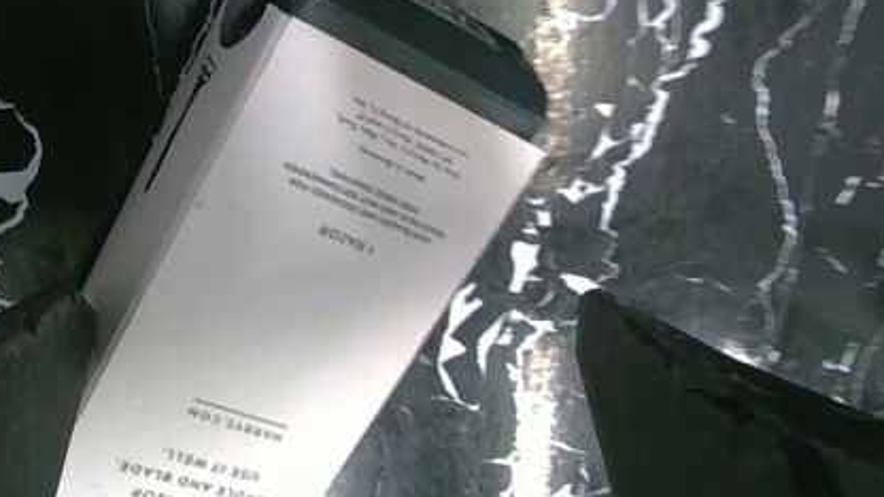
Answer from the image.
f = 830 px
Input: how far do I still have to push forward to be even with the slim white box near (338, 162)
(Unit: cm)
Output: 1.4 cm
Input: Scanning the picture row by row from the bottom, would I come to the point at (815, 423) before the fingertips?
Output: Yes
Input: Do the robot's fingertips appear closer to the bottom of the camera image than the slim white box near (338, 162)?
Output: Yes
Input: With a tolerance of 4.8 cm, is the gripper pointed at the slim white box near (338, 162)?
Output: Yes
